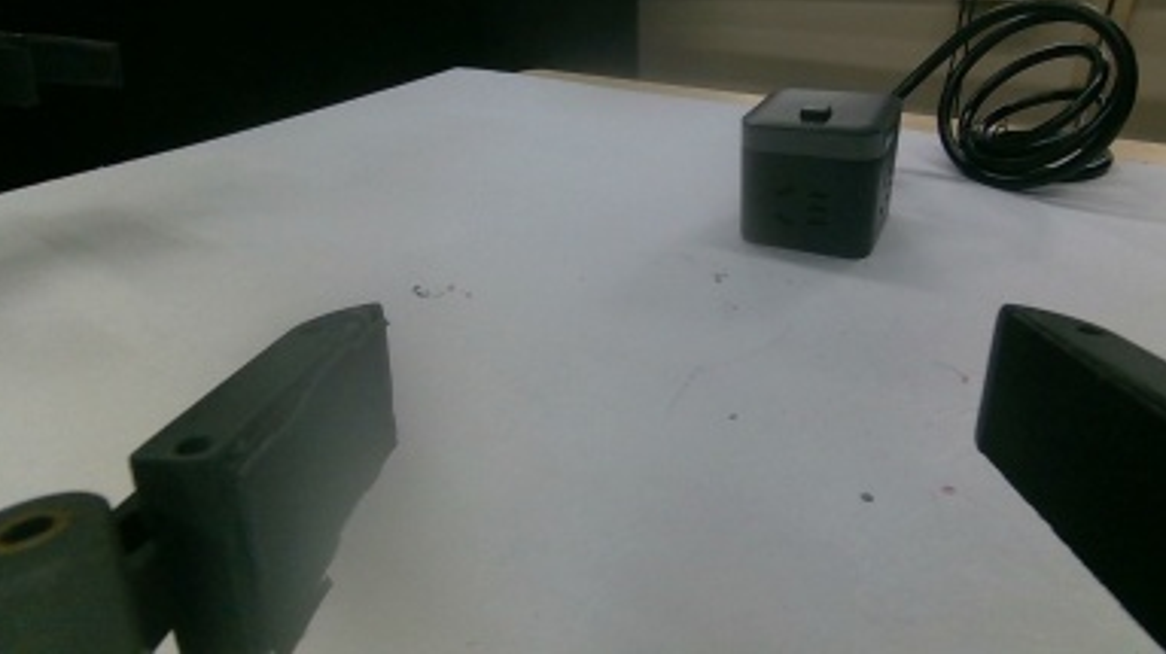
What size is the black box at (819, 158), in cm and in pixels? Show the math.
True span ≈ 6.7 cm
Edge pixels: (812, 251), (824, 93)
Apparent span = sqrt((824 - 812)^2 + (251 - 93)^2) = 158 px
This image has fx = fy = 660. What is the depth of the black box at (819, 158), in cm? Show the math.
Distance = focal length * true span / apparent span = 660 * 6.7 / 158 = 28.0 cm
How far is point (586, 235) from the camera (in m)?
0.33
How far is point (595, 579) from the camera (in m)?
0.16
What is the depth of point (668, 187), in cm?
36.9
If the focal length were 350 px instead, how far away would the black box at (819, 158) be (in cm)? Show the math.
Distance = focal length * true span / apparent span = 350 * 6.7 / 158 = 14.8 cm
